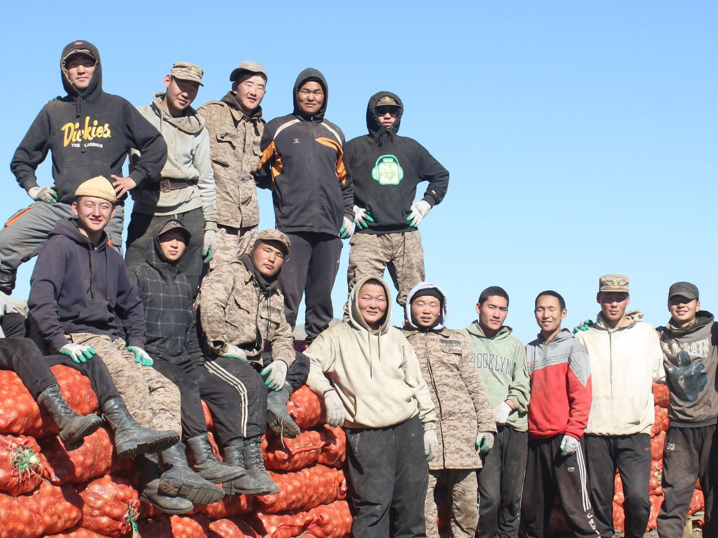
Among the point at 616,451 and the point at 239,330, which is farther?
the point at 616,451

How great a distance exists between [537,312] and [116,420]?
3994 millimetres

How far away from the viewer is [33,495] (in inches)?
224

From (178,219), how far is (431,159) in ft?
8.76

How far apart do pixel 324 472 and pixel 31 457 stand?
2.47m

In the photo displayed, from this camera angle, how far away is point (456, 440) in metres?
7.91

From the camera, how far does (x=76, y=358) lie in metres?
6.05

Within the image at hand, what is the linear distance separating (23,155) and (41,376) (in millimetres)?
2502

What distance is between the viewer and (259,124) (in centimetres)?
891

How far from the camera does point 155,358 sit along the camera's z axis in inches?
270

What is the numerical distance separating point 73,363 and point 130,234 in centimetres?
224

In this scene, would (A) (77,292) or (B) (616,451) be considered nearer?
(A) (77,292)

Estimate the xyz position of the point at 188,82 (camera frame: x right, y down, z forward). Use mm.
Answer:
(-1359, -1487, 8328)

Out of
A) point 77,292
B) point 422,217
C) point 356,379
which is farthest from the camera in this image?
point 422,217

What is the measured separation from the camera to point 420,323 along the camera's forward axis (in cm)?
821

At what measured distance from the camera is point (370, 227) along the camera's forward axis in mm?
9293

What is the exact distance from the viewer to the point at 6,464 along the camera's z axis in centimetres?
555

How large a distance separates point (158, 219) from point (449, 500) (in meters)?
3.14

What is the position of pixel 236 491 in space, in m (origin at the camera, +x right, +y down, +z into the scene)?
(-0.77, 1.40, 6.61)

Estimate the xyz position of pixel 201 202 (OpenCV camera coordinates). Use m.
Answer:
(-1.24, -0.53, 8.24)

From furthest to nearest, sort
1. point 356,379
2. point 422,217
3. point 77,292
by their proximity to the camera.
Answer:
point 422,217, point 356,379, point 77,292

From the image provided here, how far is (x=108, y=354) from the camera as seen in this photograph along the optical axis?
20.8 feet

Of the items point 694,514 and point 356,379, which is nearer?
point 356,379
